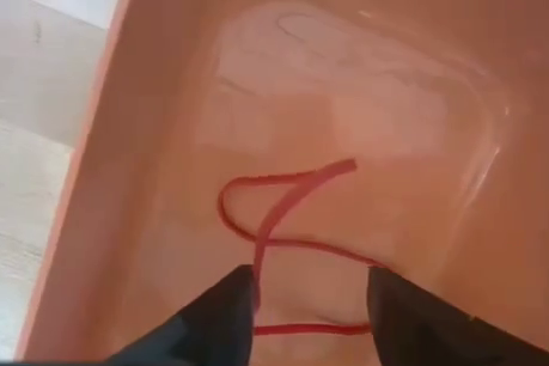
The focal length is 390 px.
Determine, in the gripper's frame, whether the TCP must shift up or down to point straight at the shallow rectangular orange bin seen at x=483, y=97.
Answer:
Up.
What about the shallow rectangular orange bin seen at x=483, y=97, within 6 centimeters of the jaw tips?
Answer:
Nope.
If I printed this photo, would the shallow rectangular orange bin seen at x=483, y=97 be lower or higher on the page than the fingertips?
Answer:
Higher.
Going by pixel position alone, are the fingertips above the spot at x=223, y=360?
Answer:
Yep.
